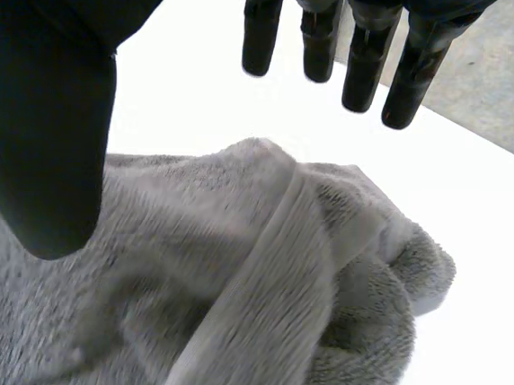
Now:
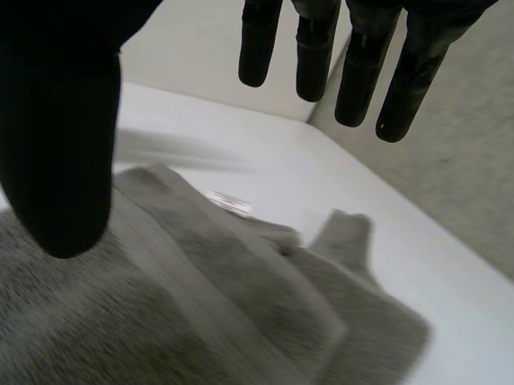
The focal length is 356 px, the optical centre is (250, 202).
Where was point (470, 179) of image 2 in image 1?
[499, 77]
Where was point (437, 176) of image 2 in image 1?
[464, 82]
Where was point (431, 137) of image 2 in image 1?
[454, 43]
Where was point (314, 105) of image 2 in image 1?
hidden
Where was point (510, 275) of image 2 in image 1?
out of view
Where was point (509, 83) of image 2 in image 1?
out of view
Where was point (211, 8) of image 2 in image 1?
out of view
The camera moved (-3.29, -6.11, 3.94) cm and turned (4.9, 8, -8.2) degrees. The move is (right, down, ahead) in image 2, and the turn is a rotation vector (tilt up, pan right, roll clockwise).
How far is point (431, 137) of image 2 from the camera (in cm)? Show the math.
Same point in image 1: (454, 43)
Lens distortion: small
Corrected for the turn = (454, 43) rotated by (-4.9, -8, 8.2) degrees = (404, 112)
Parallax in x = 404 − 431 = -27 px
Pixels from centre = 404 − 250 = 154 px
Depth = (focal length × move right − pixels from centre × move ahead) ÷ parallax = (356 × (-3.29) − 154 × 3.94) ÷ (-27) = (-1171.24 − 606.76) ÷ (-27) = -1778 ÷ (-27) = 65.9 cm
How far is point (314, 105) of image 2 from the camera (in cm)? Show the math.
Same point in image 1: hidden, so can't triangulate
Estimated depth ≈ 89.5 cm
